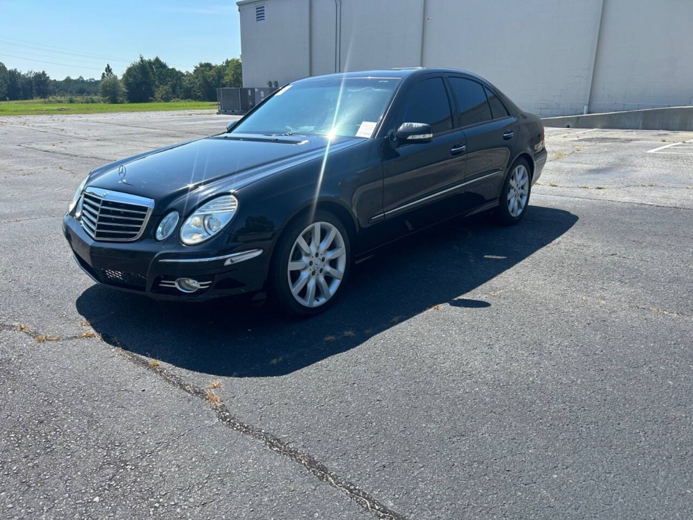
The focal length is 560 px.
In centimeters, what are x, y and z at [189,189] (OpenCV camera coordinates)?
(-101, -45, 362)

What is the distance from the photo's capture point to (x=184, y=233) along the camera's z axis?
347cm

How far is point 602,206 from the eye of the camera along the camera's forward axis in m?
7.29

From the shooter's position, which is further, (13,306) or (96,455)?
(13,306)

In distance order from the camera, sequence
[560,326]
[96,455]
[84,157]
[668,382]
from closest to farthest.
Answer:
[96,455] → [668,382] → [560,326] → [84,157]

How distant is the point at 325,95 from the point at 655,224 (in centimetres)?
403

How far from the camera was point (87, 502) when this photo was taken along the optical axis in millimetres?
2209

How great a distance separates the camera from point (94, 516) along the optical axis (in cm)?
214

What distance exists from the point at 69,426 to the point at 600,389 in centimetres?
269

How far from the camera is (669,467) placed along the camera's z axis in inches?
94.0

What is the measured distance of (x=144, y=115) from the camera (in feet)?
113

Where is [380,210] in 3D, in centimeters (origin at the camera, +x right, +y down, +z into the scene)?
(26, -38, 435)

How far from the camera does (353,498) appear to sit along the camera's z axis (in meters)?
2.24

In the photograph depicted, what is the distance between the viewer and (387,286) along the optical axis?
4555mm

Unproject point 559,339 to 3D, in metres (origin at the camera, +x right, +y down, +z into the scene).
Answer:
(1.35, 0.50, 3.58)

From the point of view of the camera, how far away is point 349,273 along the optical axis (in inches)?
174

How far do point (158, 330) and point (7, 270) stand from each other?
2.09 m

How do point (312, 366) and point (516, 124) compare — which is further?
point (516, 124)

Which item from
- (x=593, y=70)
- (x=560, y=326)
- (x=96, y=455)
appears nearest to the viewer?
(x=96, y=455)

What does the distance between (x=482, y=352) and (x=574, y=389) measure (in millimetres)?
580

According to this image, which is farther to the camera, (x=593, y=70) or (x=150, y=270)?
(x=593, y=70)

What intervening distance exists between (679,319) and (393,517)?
9.00ft

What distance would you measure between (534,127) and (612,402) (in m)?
4.32
